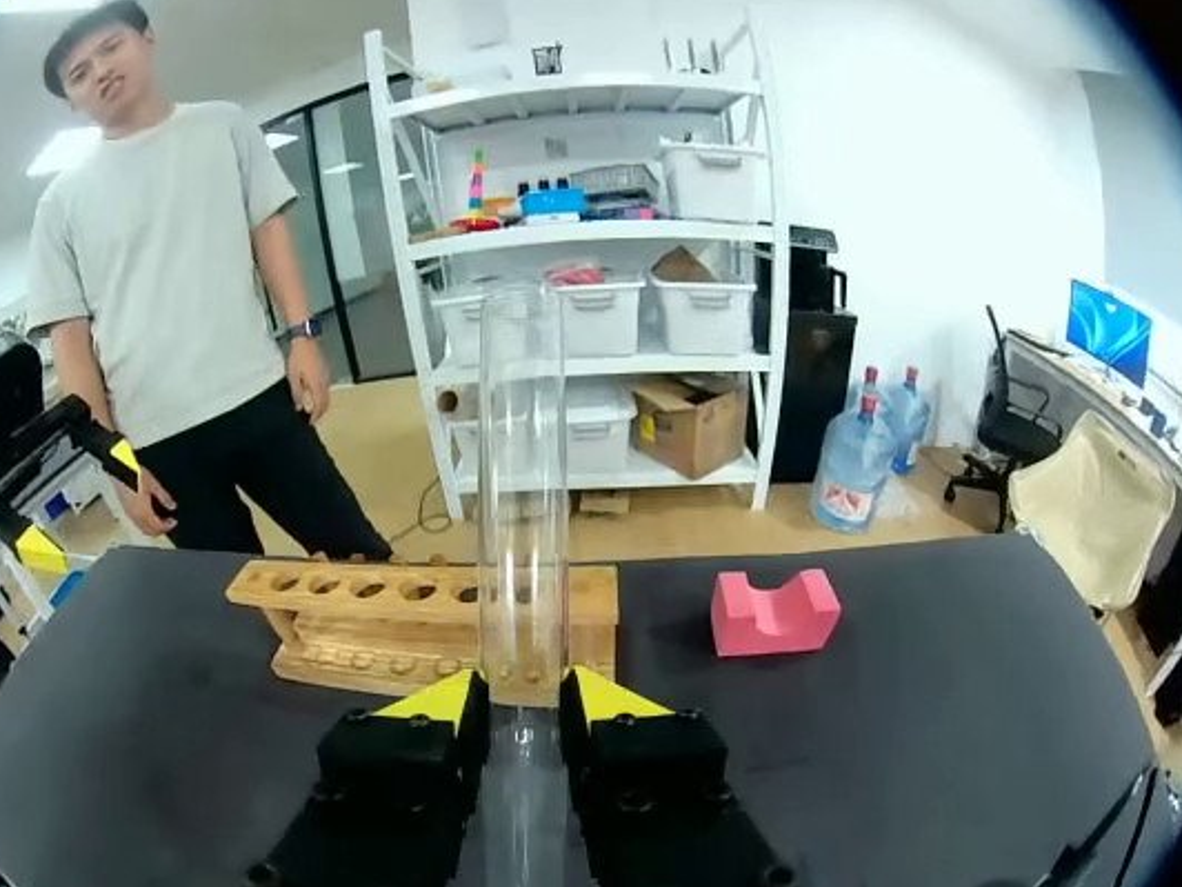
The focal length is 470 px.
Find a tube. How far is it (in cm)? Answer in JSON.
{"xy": [521, 356], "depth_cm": 11.1}
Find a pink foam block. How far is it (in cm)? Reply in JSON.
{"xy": [783, 619], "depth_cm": 27.1}
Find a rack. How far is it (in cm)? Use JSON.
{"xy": [423, 130], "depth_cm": 126.1}
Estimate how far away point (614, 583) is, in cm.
23.2
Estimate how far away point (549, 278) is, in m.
1.226
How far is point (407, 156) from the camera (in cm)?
123.1
